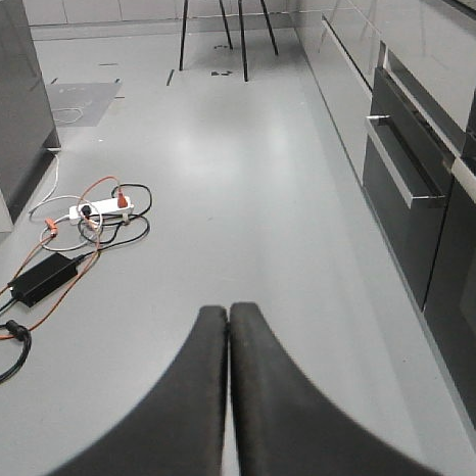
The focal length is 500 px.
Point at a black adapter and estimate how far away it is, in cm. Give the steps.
Pixel: (56, 269)
Edge pixels: (38, 263), (55, 289)
Span in pixels = √((55 − 38)² + (289 − 263)²) = 31 px
True span ≈ 9.6 cm
Distance from the camera = focal length × true span ÷ span in pixels = 500 × 9.6 ÷ 31 = 154.8 cm
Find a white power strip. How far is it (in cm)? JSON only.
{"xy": [108, 206], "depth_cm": 179.0}
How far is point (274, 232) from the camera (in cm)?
167.0
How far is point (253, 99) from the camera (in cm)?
265.6
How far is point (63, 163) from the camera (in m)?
2.146
